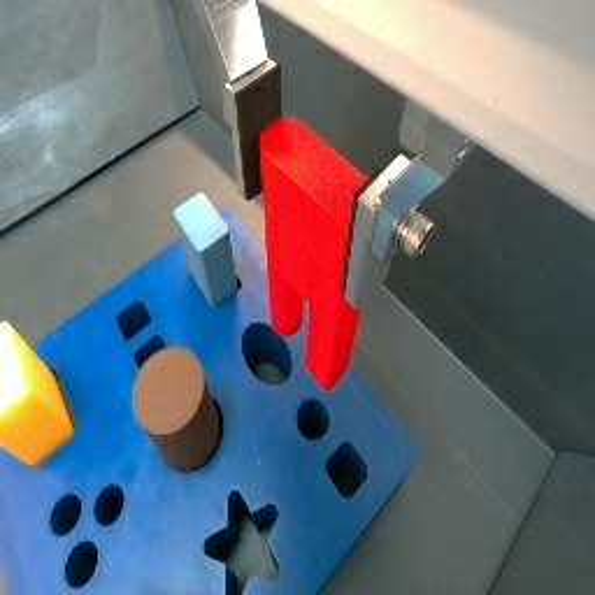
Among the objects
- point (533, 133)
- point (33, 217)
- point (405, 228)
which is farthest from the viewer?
point (33, 217)

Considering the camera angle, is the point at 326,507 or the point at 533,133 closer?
the point at 533,133

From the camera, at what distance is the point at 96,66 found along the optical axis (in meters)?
0.433

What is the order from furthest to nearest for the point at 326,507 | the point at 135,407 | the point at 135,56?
1. the point at 135,56
2. the point at 326,507
3. the point at 135,407

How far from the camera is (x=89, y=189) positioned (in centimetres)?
42.4

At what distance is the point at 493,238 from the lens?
265 mm

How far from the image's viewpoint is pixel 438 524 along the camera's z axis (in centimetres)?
26.3

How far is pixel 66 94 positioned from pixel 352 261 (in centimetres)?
44.4

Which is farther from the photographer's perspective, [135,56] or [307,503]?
[135,56]

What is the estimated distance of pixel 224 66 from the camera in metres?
0.127

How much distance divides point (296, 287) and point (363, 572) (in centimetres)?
17.5

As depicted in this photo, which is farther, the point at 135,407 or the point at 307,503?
the point at 307,503

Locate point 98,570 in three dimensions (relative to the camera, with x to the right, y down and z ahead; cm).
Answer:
(-11.2, 11.9, 20.9)

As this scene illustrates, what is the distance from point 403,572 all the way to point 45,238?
1.379 feet

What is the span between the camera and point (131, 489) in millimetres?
229

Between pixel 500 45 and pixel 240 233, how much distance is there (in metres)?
0.276

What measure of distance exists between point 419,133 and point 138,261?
0.340 m

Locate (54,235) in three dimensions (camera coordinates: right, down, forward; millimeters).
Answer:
(-258, -50, 393)

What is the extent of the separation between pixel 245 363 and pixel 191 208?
95 millimetres

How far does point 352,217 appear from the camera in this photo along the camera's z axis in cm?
11.5

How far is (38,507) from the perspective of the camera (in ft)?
0.736

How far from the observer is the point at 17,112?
397 mm

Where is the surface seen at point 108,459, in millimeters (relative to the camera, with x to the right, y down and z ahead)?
(-121, 80, 238)
